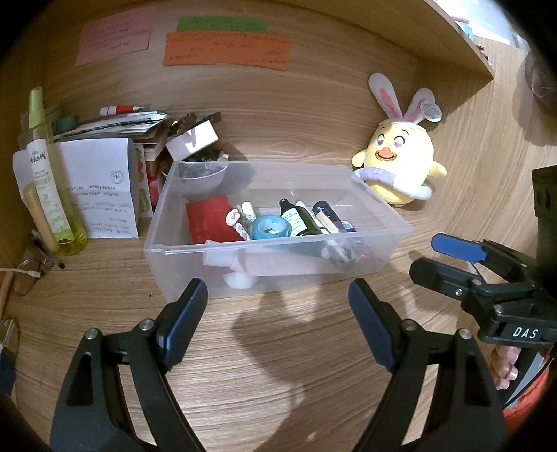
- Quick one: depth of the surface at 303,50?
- Roughly 0.283 meters from the viewpoint.
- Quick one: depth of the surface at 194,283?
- Roughly 0.103 meters from the viewpoint.
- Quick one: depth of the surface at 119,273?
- Roughly 0.190 meters from the viewpoint.
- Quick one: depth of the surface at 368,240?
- Roughly 0.194 meters from the viewpoint.
